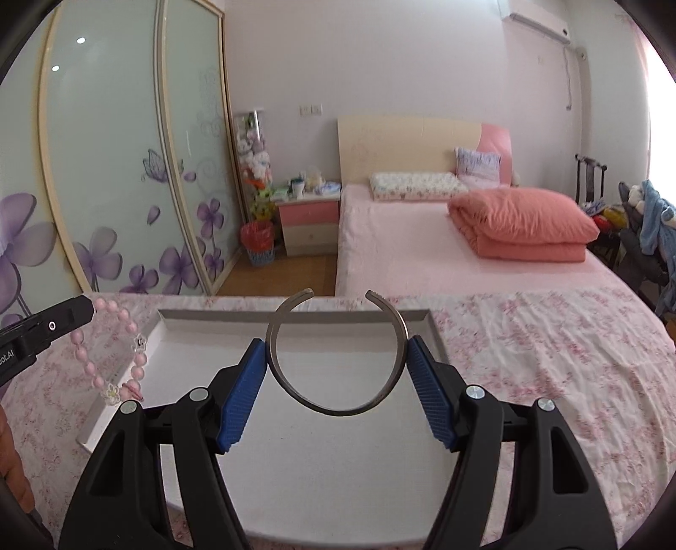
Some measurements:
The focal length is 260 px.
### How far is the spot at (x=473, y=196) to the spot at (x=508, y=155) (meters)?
1.22m

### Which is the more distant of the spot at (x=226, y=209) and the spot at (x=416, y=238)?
the spot at (x=226, y=209)

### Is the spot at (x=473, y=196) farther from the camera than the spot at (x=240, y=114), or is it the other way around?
the spot at (x=240, y=114)

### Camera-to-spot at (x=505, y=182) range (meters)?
1.77m

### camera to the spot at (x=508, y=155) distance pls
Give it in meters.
1.68m

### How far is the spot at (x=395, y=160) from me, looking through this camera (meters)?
1.84m

